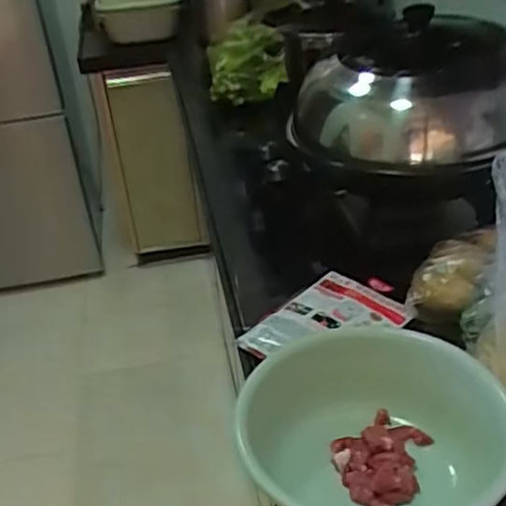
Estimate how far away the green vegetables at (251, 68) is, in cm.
133.1
